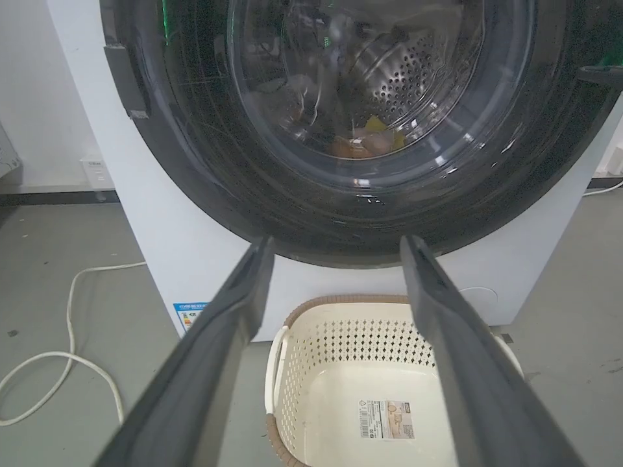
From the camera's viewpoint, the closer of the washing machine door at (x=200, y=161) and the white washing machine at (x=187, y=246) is the washing machine door.
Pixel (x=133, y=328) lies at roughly 66.4 centimeters from the camera.
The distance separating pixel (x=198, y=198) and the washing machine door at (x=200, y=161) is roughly 4.4 centimeters.
